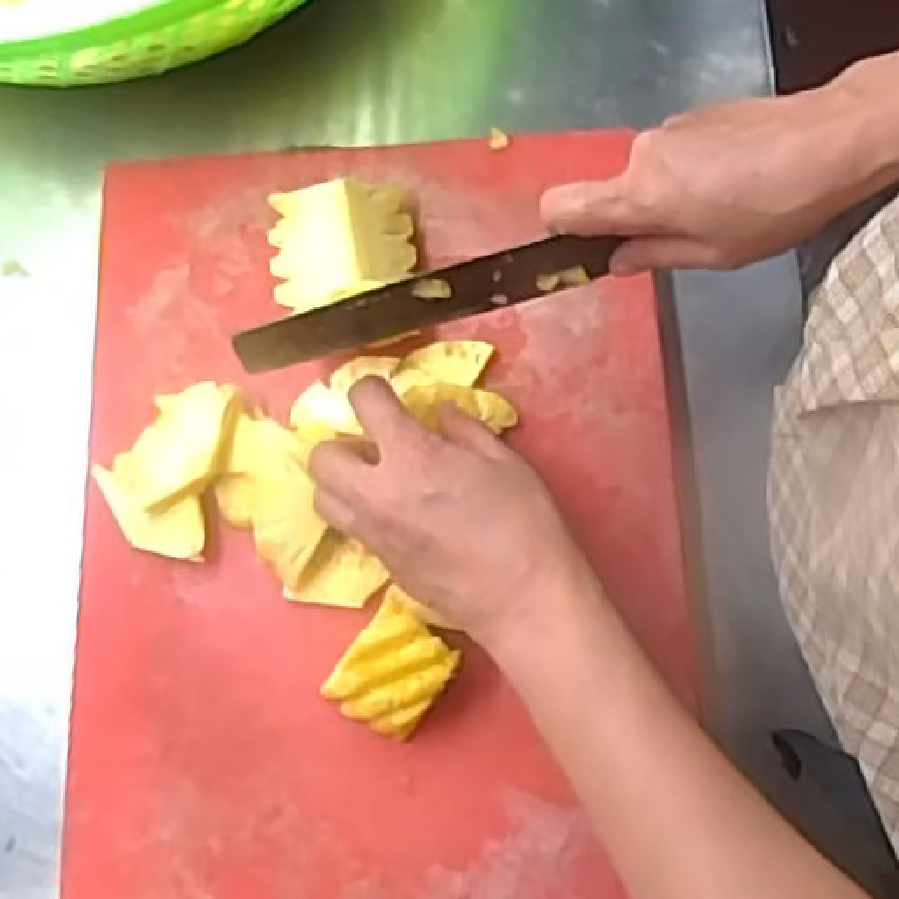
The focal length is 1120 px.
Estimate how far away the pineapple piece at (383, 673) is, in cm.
52.2
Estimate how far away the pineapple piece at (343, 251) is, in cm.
59.3
